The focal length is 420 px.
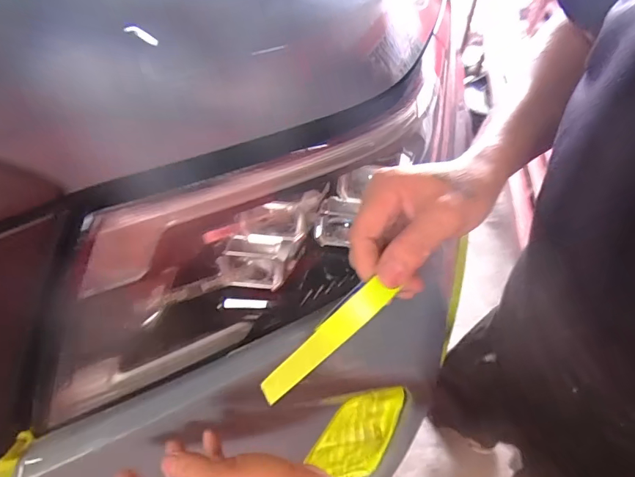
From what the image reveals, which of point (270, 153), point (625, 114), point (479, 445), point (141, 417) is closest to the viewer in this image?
point (625, 114)

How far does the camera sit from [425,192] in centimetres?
28.4

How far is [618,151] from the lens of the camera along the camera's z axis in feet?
0.770

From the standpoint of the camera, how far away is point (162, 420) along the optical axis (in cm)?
39.4

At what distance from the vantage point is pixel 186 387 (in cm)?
39.8

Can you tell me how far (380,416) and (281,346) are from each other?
0.187 metres

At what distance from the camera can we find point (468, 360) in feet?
2.529

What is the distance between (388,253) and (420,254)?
21 millimetres

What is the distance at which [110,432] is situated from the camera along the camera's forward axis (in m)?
0.378

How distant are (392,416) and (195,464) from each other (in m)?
0.293

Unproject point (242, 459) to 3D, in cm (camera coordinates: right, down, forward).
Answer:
(-5.3, 15.5, 29.3)

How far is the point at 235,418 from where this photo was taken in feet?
1.384

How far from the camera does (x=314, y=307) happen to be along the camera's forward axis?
1.369ft

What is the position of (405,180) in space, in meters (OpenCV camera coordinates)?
(0.060, -0.040, 0.288)

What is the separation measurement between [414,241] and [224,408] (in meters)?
0.267

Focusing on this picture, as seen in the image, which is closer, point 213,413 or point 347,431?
point 213,413

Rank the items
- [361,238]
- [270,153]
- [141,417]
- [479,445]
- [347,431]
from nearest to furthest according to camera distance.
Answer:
[361,238] → [270,153] → [141,417] → [347,431] → [479,445]

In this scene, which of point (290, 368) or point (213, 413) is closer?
point (290, 368)

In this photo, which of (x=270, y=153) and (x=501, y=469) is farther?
(x=501, y=469)

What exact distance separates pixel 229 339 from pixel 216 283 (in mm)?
79

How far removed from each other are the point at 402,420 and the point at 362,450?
0.075m

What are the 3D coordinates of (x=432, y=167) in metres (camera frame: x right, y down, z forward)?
(0.085, -0.052, 0.309)

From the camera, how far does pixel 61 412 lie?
35.5 cm
